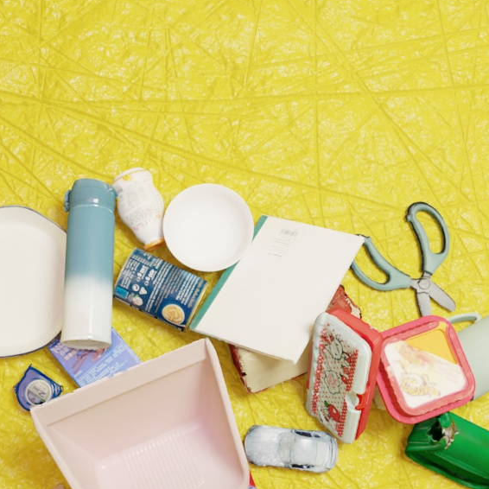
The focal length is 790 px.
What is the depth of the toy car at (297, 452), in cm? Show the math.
Edge pixels: (244, 443), (338, 453)
Real size ≈ 12.3 cm
Apparent size = √((338 - 244)² + (453 - 443)²) = 95 px
Depth = focal length · real size / apparent size = 790 · 12.3 / 95 = 102.3 cm
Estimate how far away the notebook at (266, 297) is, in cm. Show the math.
Edge pixels: (311, 225), (244, 348)
Real size ≈ 18.0 cm
Apparent size = √((311 - 244)² + (348 - 225)²) = 140 px
Depth = focal length · real size / apparent size = 790 · 18.0 / 140 = 101.6 cm
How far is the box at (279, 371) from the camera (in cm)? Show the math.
Edge pixels: (239, 374), (360, 309)
Real size ≈ 17.6 cm
Apparent size = √((360 - 239)² + (374 - 309)²) = 137 px
Depth = focal length · real size / apparent size = 790 · 17.6 / 137 = 101.5 cm
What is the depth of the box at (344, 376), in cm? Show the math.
Edge pixels: (354, 315), (333, 435)
Real size ≈ 14.8 cm
Apparent size = √((354 - 333)² + (435 - 315)²) = 122 px
Depth = focal length · real size / apparent size = 790 · 14.8 / 122 = 95.8 cm
